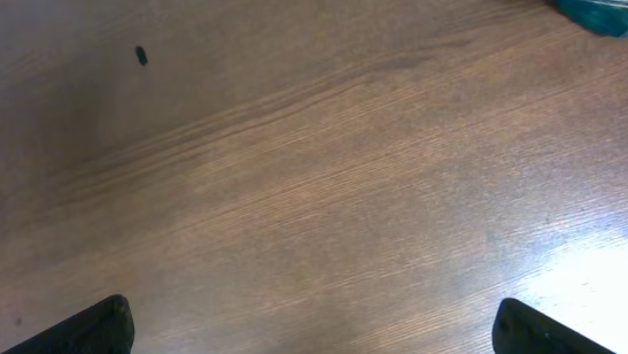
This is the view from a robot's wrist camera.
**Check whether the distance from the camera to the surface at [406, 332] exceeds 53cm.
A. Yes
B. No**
B.

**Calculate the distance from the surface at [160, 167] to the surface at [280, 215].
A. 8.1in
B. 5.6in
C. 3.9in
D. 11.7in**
B.

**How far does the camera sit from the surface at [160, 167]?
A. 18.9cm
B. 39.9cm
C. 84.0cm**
B.

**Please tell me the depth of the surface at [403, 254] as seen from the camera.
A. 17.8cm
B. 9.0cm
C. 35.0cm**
C.

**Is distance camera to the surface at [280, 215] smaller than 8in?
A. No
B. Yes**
A.

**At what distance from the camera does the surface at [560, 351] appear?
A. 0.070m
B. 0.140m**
A.

